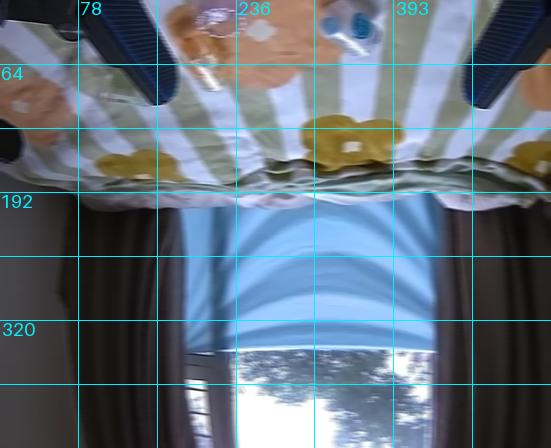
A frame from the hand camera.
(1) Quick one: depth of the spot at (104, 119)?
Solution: 65.9 cm.
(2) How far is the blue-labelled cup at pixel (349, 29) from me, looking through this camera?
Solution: 38.4 cm.
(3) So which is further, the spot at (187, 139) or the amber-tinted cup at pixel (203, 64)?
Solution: The spot at (187, 139).
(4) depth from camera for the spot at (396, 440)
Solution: 116.5 cm.
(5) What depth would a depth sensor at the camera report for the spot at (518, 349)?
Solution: 93.6 cm.
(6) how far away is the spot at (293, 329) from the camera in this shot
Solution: 133.2 cm.
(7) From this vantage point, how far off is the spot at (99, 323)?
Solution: 127.7 cm.
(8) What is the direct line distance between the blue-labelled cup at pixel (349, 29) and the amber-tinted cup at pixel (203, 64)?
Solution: 22.2 cm.
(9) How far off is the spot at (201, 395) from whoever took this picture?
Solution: 135.5 cm.
